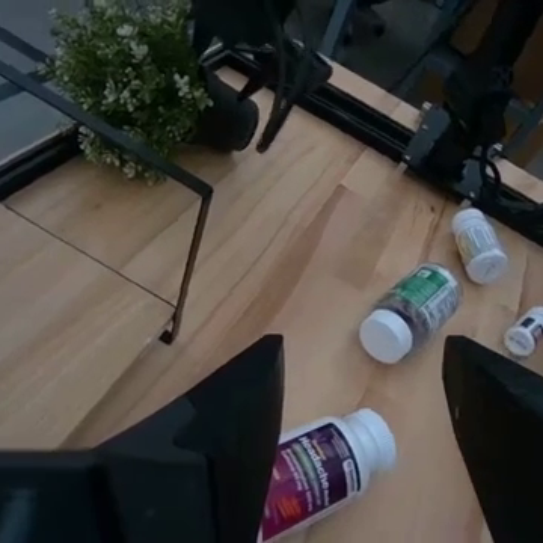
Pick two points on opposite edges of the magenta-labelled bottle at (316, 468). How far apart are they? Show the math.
Actual size ~ 6.2 cm
Endpoints: (298, 428), (335, 510)
Apparent size = sqrt((335 - 298)**2 + (510 - 428)**2) = 90 px
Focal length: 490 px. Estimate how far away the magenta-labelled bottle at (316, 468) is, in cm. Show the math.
Depth = focal length * actual size / apparent size = 490 * 6.2 / 90 = 33.8 cm
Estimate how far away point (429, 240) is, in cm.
64.3
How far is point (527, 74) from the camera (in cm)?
219.9
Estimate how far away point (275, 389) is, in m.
0.092
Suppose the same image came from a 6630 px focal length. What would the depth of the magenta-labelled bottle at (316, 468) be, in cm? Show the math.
Depth = focal length * actual size / apparent size = 6630 * 6.2 / 90 = 456.7 cm
